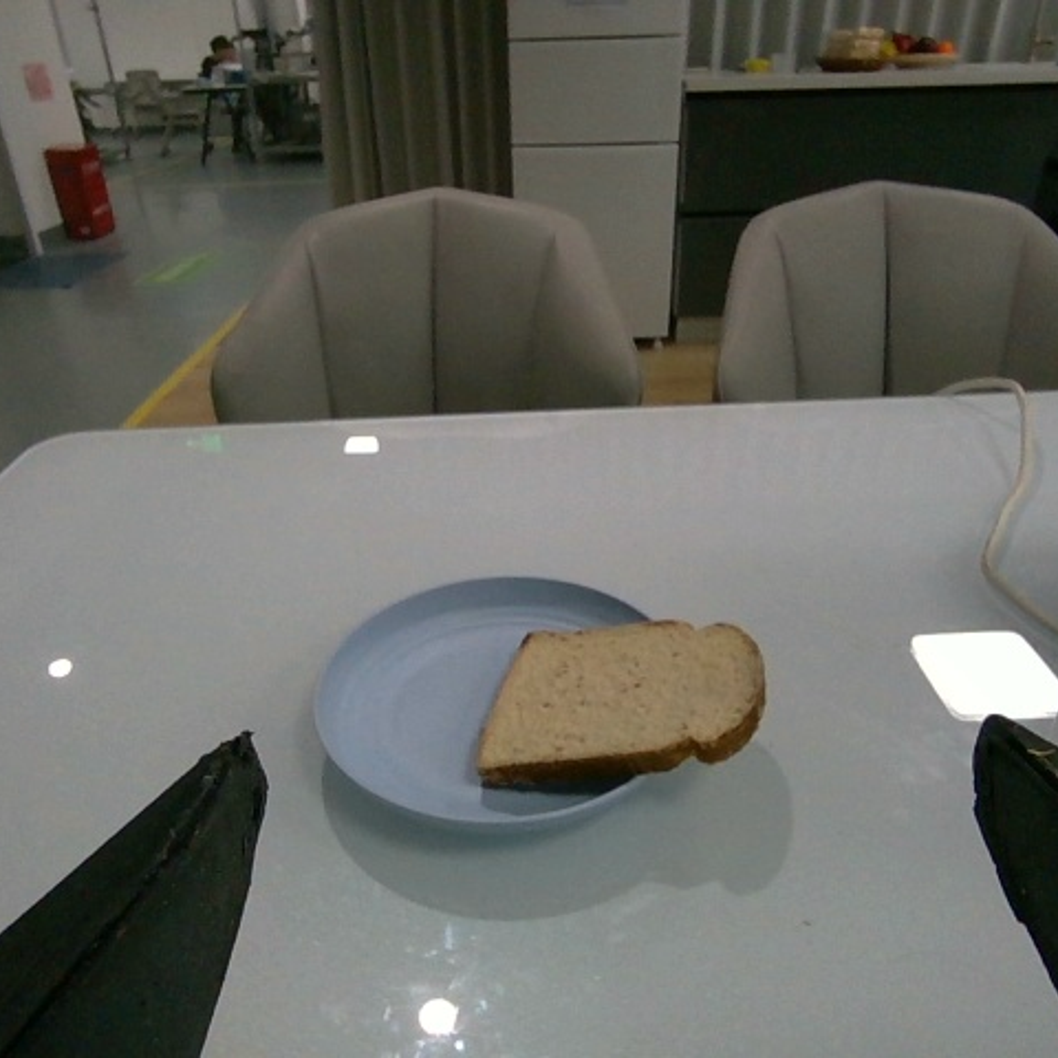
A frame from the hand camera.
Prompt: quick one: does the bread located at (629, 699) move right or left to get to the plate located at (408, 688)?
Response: left

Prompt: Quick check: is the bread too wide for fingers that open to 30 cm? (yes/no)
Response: No.

